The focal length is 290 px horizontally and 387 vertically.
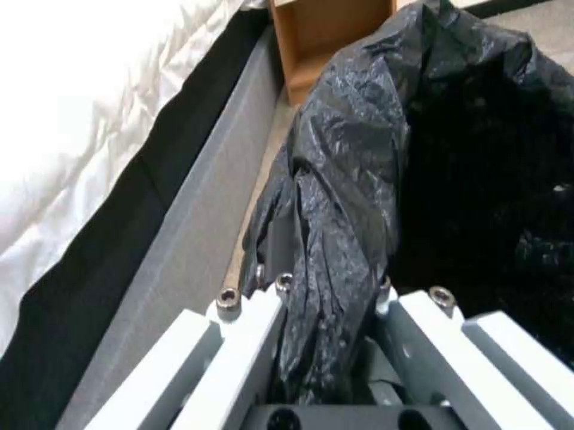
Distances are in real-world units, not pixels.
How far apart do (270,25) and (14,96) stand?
1.055 meters

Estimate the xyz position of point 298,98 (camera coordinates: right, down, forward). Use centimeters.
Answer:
(4.9, -33.5, 112.3)

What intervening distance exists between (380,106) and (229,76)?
0.791 m

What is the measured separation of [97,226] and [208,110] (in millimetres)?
381

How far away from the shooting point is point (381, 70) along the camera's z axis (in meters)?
0.125

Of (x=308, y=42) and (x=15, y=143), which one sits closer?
(x=15, y=143)

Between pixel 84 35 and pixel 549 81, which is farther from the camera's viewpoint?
pixel 84 35

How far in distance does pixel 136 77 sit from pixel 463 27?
41.0 centimetres

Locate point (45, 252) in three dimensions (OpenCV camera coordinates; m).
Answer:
(-0.247, 0.030, 0.299)

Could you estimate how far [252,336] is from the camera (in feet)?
0.265

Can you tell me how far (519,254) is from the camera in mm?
186

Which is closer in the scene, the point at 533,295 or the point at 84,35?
the point at 533,295

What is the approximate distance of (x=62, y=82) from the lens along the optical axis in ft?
1.016

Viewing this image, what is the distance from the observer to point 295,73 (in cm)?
114.5

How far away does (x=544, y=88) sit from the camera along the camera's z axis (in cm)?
14.3

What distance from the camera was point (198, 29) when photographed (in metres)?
0.595

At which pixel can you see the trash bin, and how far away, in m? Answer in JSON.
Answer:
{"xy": [359, 180], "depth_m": 0.108}

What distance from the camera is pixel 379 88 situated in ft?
0.400
